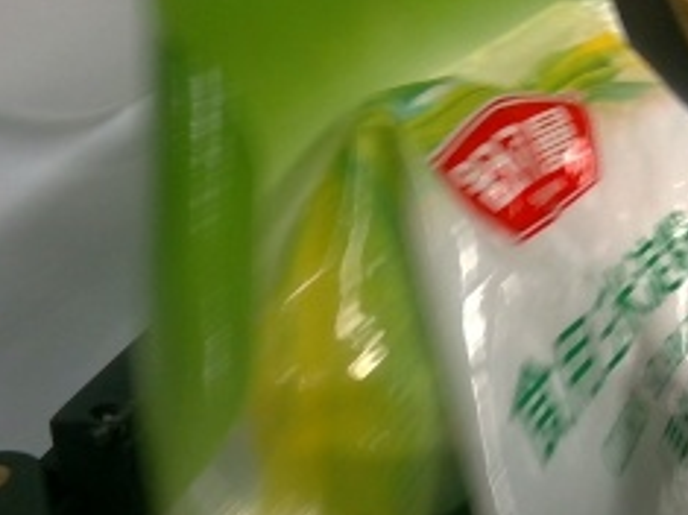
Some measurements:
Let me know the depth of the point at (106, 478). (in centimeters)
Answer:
6.7 cm
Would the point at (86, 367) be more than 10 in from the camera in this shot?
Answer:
No
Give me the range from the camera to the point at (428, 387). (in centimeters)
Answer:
7.8 cm
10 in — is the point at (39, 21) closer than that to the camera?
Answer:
Yes
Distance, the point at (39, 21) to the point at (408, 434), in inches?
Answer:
4.6 in
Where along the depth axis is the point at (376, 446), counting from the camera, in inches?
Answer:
3.0 in
